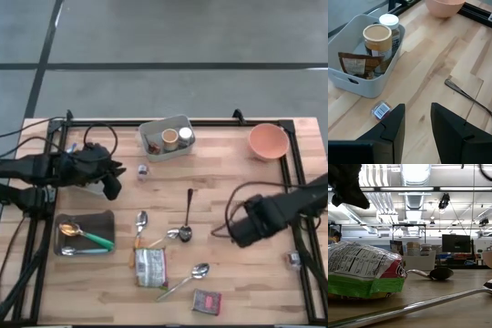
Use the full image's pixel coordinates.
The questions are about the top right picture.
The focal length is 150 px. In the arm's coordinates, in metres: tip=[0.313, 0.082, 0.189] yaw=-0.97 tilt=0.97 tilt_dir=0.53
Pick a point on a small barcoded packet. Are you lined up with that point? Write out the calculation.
Small barcoded packet: pixel (381, 110)
Where the gripper would land if it went straight down: (399, 157)
Offset right in the image ≈ -0.040 m
Offset up in the image ≈ 0.076 m
Image right, in the arm's axes = (cos(yaw), sin(yaw)) = (cos(-0.97), sin(-0.97)) = (0.565, -0.825)
Image up, in the arm's axes = (-sin(yaw), cos(yaw)) = (0.825, 0.565)
Move = offset right × image right + offset up × image up = -0.040 × (0.565, -0.825) + 0.076 × (0.825, 0.565) = (0.040, 0.076) m
Target = tip + move = (0.313, 0.082) + (0.040, 0.076) = (0.353, 0.158) m
Length of the move = √(0.040² + 0.076²) = 0.086 m
Lined up (within 0.02 m)? 0.086 ≥ 0.02, so no
